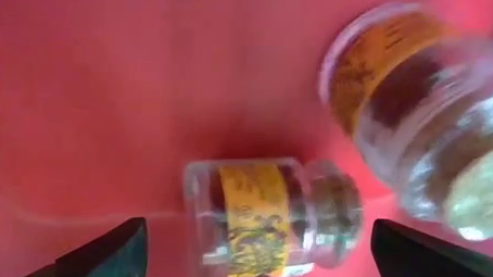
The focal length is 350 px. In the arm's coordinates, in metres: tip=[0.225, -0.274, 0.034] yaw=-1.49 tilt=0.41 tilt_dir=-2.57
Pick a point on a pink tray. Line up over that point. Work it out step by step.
Pink tray: pixel (46, 106)
Spot straight below the gripper: (268, 233)
Offset right in the picture ≈ -0.061 m
Offset up in the picture ≈ 0.033 m
Picture right, in the arm's axes = (cos(yaw), sin(yaw)) = (cos(-1.49), sin(-1.49)) = (0.081, -0.997)
Picture up, in the arm's axes = (-sin(yaw), cos(yaw)) = (0.997, 0.081)
Move = offset right × picture right + offset up × picture up = -0.061 × (0.081, -0.997) + 0.033 × (0.997, 0.081) = (0.028, 0.063) m
Goal = tip + move = (0.225, -0.274) + (0.028, 0.063) = (0.253, -0.211) m
Length of the move = √(0.028² + 0.063²) = 0.069 m
Lined up before moving (within 0.02 m)? 0.069 ≥ 0.02, so no
